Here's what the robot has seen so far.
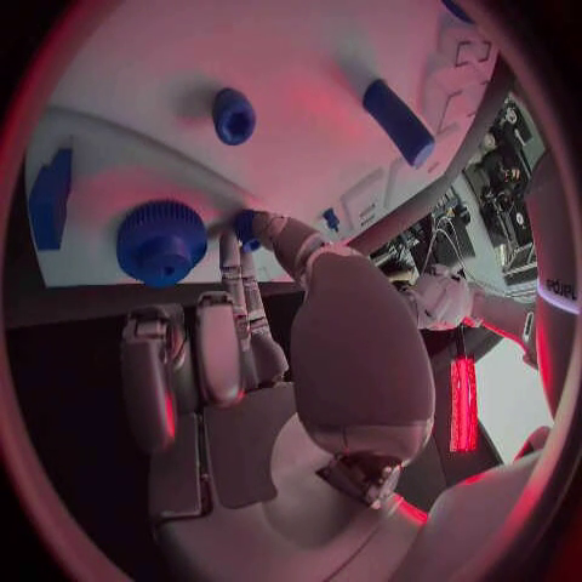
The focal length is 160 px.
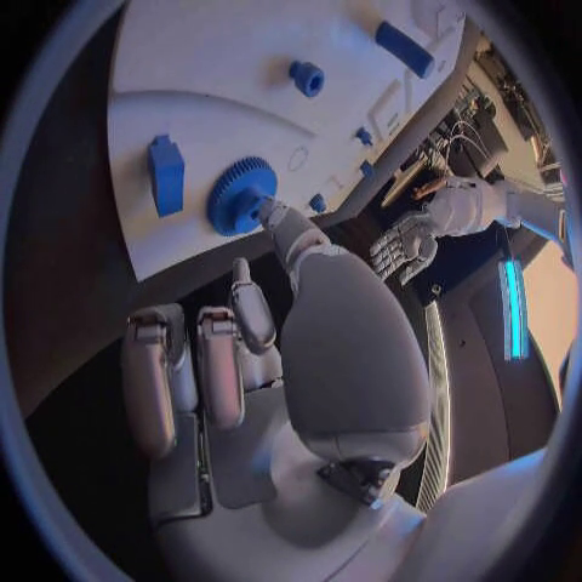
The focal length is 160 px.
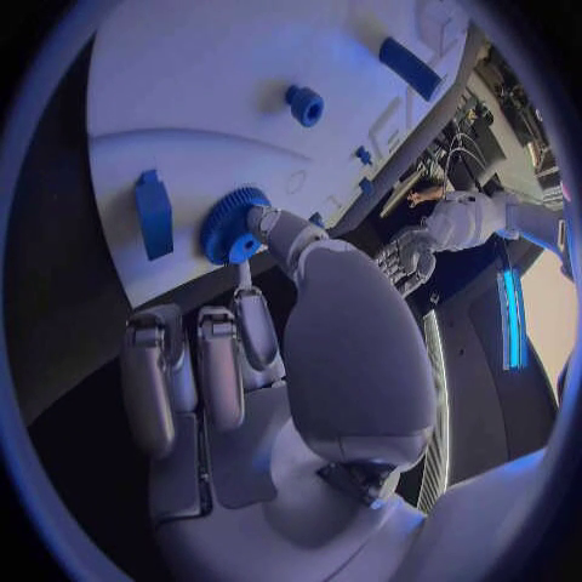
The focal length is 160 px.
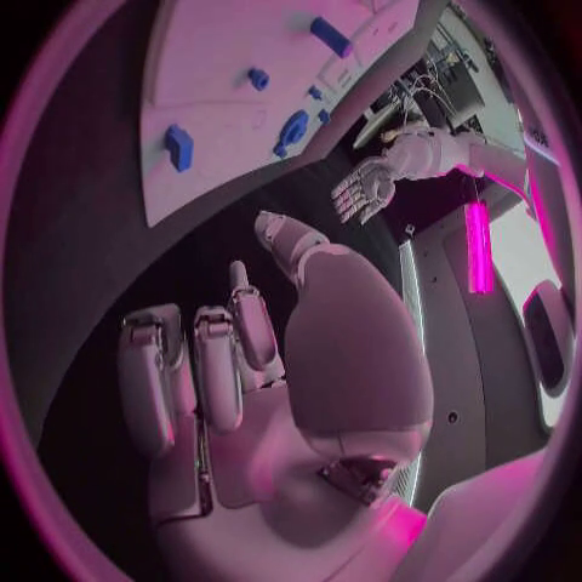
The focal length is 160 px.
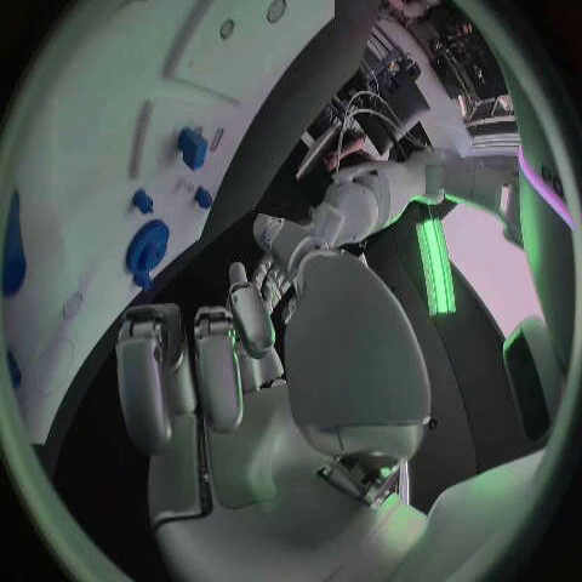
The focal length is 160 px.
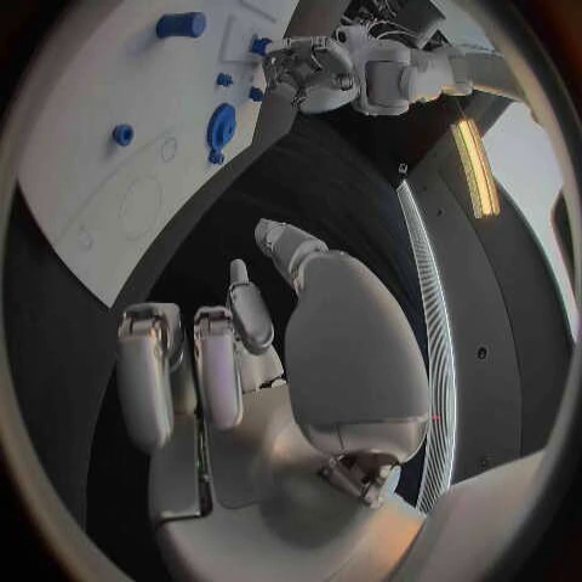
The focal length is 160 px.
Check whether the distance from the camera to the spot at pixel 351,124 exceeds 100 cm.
Yes
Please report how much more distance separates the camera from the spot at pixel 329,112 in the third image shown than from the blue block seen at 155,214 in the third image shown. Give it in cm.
4 cm
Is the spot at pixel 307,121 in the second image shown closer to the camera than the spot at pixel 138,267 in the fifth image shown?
Yes
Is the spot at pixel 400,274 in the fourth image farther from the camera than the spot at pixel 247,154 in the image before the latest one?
Yes
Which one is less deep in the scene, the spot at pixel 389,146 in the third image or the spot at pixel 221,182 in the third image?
The spot at pixel 221,182 in the third image
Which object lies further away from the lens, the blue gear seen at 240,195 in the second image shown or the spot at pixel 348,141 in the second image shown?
The spot at pixel 348,141 in the second image shown
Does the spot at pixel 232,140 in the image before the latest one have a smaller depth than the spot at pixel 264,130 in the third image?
No
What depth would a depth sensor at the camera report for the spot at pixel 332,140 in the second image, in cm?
15 cm
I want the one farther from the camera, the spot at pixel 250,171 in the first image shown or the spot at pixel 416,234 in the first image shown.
The spot at pixel 416,234 in the first image shown
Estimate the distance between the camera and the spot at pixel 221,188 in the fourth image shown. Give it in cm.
22 cm
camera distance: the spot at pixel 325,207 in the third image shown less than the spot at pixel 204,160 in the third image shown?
No
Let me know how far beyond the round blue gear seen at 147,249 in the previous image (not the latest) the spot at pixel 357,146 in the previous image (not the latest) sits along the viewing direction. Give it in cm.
116 cm
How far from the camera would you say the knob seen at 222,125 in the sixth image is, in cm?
18 cm
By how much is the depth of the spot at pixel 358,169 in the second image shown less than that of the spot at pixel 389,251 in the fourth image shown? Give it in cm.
185 cm
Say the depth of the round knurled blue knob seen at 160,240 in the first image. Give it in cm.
8 cm
